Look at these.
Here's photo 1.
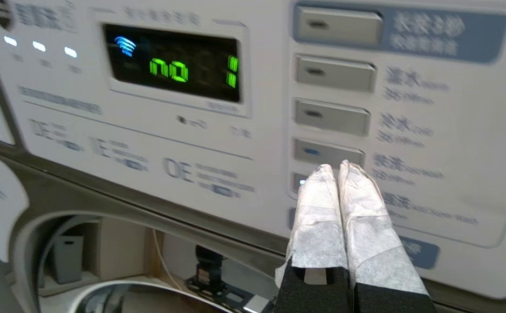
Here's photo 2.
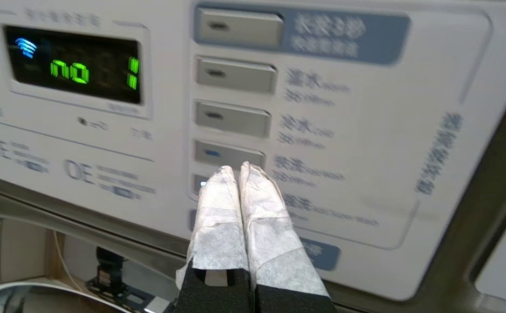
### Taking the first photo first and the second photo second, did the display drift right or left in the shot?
Left

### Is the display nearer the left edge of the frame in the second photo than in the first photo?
Yes

